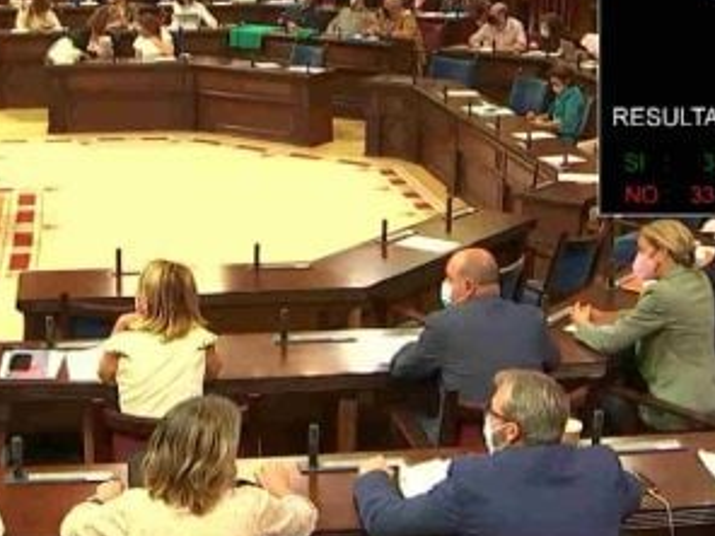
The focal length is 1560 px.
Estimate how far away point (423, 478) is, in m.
4.059
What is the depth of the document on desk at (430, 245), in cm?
728.9
